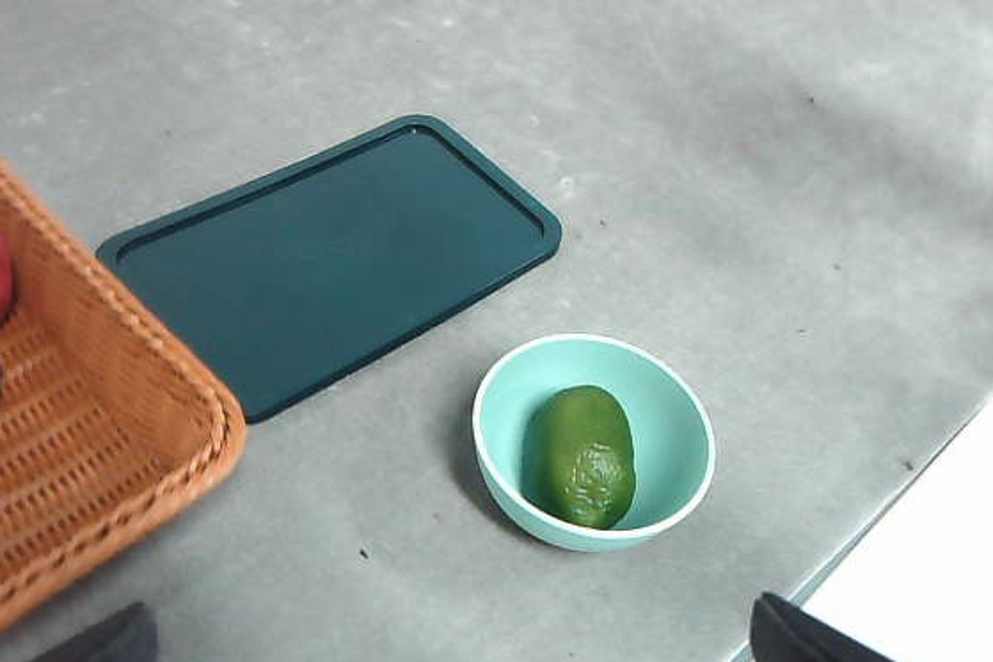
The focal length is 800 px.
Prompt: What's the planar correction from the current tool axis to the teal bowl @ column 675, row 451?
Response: 114 mm to the right, 90 mm down

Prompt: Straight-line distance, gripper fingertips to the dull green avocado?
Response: 282 mm

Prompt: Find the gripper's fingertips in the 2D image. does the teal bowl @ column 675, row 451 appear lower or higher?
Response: higher

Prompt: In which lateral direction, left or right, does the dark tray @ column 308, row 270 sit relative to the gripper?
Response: left

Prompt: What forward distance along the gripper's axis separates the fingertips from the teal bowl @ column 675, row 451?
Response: 288 mm

